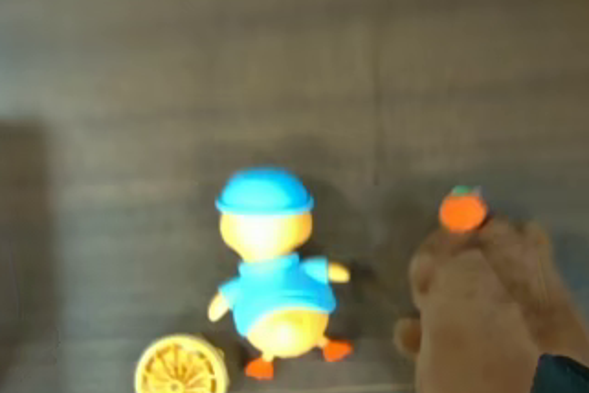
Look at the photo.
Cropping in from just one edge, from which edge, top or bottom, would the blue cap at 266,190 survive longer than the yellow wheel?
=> bottom
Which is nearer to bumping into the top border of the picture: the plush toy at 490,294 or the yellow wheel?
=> the plush toy
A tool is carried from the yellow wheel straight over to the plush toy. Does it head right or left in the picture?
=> right
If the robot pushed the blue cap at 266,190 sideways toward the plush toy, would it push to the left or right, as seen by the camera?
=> right
